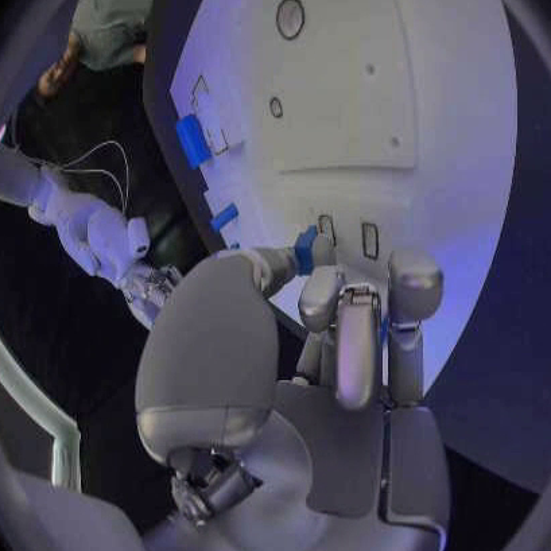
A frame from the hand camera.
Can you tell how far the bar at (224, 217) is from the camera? 229 mm
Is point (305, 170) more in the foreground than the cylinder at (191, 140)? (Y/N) Y
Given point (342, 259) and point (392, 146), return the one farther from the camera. point (342, 259)
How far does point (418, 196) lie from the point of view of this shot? 77 mm
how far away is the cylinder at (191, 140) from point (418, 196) 253 mm
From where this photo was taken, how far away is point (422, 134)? 60 mm
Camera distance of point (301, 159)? 121 mm
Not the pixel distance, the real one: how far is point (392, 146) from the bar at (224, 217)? 201 mm
